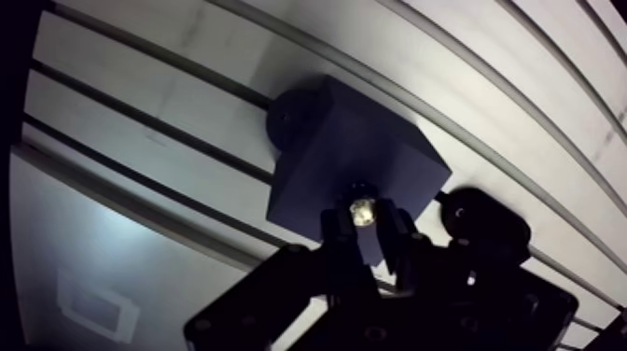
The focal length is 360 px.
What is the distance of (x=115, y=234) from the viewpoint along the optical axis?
276mm

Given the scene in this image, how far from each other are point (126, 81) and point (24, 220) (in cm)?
18.9

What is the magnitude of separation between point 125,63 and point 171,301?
21.8cm

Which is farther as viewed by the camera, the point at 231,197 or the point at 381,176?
the point at 231,197

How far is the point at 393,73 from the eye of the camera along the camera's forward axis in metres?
0.223

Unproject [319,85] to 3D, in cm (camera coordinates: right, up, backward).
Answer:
(1.3, 6.1, -22.9)

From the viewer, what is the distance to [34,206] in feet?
0.867

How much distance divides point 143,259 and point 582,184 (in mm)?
409

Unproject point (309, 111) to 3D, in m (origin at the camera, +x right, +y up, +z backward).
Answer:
(0.006, 0.041, -0.214)

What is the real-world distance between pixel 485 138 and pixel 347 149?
13.8 centimetres

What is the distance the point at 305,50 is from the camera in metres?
0.218

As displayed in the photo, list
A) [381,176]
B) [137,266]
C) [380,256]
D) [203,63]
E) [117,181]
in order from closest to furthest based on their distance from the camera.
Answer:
[381,176], [380,256], [203,63], [117,181], [137,266]

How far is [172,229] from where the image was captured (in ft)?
0.916

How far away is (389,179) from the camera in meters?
0.179

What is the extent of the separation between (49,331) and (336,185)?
1.467ft

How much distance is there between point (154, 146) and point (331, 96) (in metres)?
0.145

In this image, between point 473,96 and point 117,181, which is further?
point 117,181

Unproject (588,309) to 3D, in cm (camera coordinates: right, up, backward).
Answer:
(39.8, -18.0, -35.0)

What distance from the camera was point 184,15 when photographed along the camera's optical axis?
0.206m

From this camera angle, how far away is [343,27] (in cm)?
21.1

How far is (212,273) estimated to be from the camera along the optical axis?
0.292m

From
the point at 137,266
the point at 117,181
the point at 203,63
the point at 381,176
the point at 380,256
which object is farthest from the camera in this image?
the point at 137,266

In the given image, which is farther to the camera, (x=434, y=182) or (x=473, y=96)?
(x=473, y=96)
